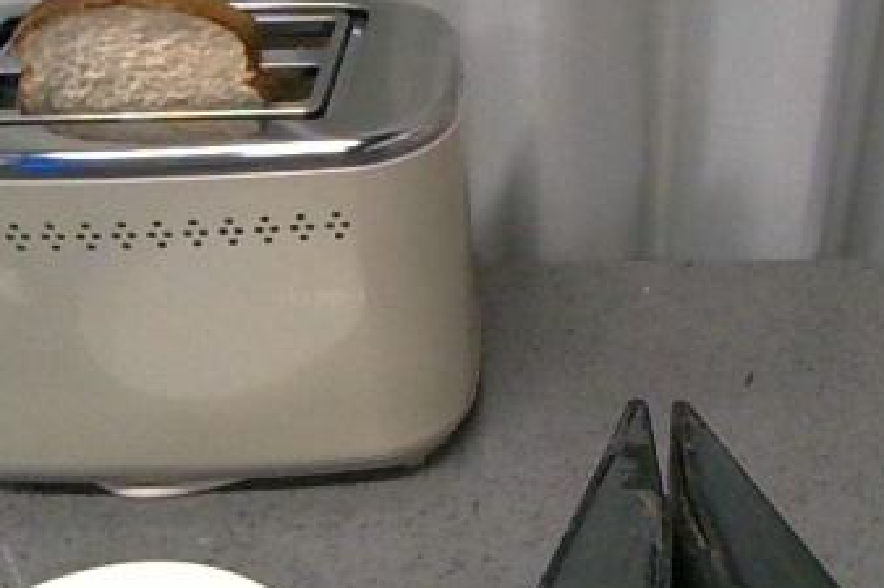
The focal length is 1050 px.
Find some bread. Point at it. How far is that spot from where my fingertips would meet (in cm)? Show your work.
Where the fingertips would meet: pixel (627, 429), depth ≈ 10.0 cm
Bread: pixel (100, 50), depth ≈ 39.2 cm
Ahead = object depth − fingertip depth = 39.2 − 10.0 = 29.2 cm
Right of the fingertips ≈ -17.6 cm
Down from the fingertips ≈ -7.7 cm
Distance = √(ahead² + right² + down²) = √(29.2² + (-17.6)² + (-7.7)²) = 35.0 cm
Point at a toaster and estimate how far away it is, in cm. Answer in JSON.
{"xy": [134, 301], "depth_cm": 40.8}
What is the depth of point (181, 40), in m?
0.39
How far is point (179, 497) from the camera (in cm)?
47.1
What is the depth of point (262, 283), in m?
0.41
